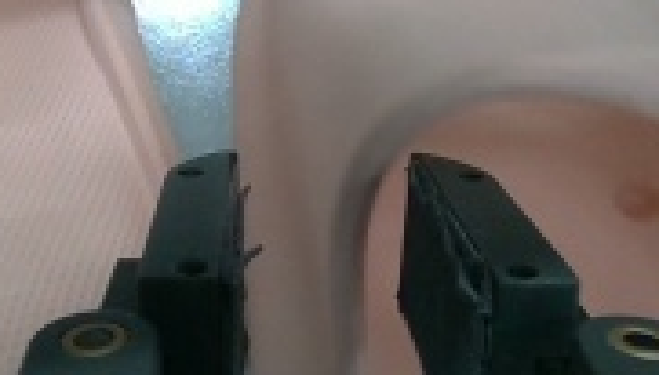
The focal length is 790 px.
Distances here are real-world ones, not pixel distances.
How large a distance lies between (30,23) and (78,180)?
0.05 m

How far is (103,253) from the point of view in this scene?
0.15m

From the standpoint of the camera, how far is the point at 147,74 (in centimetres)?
18.6

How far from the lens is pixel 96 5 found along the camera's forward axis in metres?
0.18

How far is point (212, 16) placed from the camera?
23.5 centimetres

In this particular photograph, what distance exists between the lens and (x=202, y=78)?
8.64 inches

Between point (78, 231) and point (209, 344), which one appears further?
point (78, 231)

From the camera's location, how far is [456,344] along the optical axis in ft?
0.29

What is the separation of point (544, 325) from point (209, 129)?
0.462 ft

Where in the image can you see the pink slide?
[518,162]

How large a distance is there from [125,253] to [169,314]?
73mm

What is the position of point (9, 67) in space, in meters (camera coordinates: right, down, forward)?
(-0.072, -0.027, 0.175)

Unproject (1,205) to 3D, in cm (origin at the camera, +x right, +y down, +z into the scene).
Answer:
(-6.4, 0.4, 15.0)

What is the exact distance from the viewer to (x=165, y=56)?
0.22 m

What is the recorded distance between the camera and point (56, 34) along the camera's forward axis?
0.18 metres

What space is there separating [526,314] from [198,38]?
16.8cm
